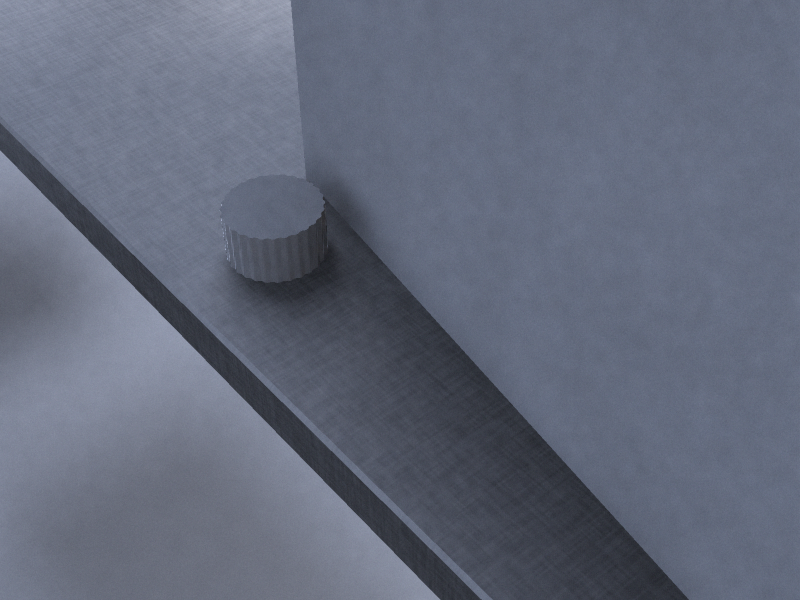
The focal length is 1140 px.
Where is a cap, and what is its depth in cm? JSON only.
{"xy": [274, 228], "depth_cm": 49.9}
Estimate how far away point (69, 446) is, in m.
1.314
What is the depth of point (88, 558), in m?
1.202
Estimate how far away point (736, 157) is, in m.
0.287
